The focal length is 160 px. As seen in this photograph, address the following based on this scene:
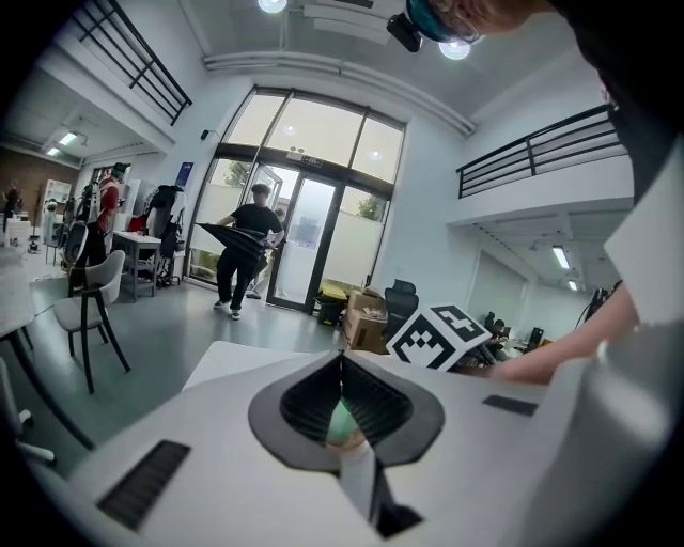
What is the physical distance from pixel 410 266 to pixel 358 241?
3.451ft

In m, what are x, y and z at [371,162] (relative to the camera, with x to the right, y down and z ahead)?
(0.597, -2.124, 2.760)

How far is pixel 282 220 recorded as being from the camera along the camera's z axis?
8.659 ft

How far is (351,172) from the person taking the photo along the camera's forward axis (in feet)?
8.697

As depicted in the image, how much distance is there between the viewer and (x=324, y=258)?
277.5 cm

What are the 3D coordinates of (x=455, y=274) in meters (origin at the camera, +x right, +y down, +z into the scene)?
(2.408, 0.046, 2.956)

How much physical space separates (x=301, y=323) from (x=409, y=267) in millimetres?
2083

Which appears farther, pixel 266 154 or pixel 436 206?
pixel 436 206

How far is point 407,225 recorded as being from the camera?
8.833 feet

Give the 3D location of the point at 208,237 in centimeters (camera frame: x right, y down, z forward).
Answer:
(-243.6, -63.3, 246.4)

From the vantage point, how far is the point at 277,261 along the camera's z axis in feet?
8.717

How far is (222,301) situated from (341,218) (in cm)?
236.0

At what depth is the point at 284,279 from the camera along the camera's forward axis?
2.742 m

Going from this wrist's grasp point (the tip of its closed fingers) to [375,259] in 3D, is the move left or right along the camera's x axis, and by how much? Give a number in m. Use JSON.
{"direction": "right", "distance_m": 0.644}

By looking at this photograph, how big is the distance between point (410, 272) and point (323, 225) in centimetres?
178.1

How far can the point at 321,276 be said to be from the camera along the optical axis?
2.795 m

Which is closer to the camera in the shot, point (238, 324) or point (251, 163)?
point (238, 324)

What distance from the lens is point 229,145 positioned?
2.234 m

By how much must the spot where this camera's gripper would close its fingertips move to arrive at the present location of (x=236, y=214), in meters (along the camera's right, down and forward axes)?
(-1.410, -0.833, 1.779)

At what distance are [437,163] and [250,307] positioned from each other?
14.604ft

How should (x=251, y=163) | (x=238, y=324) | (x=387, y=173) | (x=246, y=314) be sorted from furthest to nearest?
1. (x=387, y=173)
2. (x=251, y=163)
3. (x=246, y=314)
4. (x=238, y=324)

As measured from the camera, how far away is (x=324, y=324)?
8.540 feet

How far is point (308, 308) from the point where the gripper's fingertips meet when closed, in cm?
282.7

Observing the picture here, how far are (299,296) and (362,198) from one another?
2.143 m

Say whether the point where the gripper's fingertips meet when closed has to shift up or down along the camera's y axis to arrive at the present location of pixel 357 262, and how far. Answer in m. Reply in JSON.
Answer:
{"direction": "up", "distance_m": 0.229}

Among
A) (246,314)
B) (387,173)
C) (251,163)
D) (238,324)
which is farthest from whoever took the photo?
(387,173)

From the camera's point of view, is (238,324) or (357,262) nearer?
(238,324)
